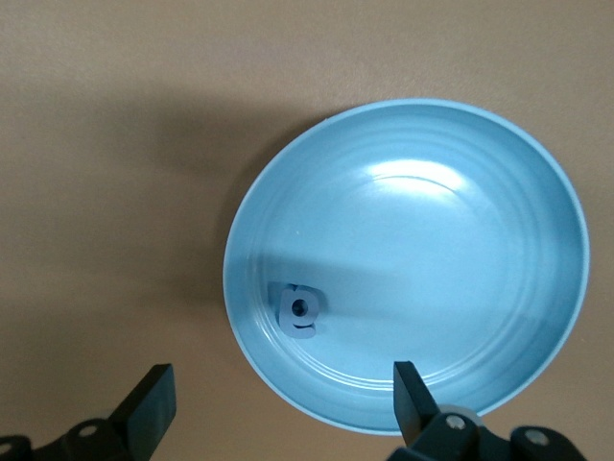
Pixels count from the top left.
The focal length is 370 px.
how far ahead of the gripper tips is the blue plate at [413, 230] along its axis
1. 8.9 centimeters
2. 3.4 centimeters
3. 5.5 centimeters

3.

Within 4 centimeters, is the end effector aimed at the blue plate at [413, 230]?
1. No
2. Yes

1.

